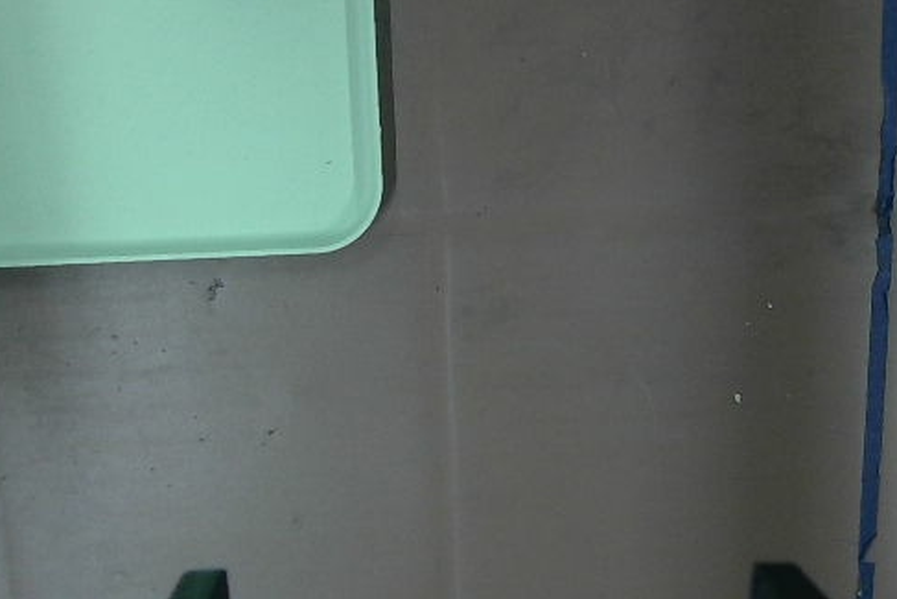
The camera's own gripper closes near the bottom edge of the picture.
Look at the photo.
- the rectangular mint-green tray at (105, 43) separation from fingertips: 35.3 cm.
